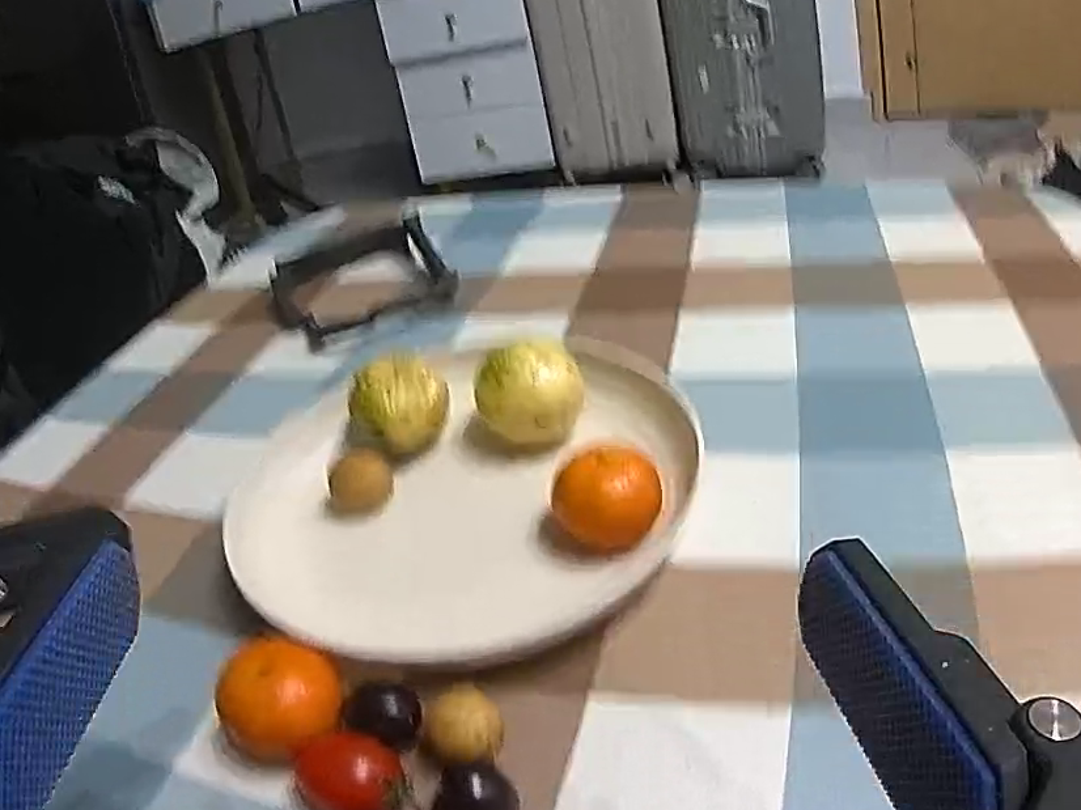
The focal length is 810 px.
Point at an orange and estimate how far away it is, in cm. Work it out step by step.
Pixel: (610, 493)
Edges: (568, 535), (647, 456)
Span in pixels = √((647 − 568)² + (535 − 456)²) = 112 px
True span ≈ 4.1 cm
Distance from the camera = focal length × true span ÷ span in pixels = 810 × 4.1 ÷ 112 = 29.7 cm
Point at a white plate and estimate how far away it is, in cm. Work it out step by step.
Pixel: (457, 576)
Edges: (224, 536), (695, 482)
Span in pixels = √((695 − 224)² + (536 − 482)²) = 474 px
True span ≈ 19.0 cm
Distance from the camera = focal length × true span ÷ span in pixels = 810 × 19.0 ÷ 474 = 32.5 cm
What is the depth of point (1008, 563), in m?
0.24
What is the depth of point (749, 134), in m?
1.72
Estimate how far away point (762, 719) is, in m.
0.22
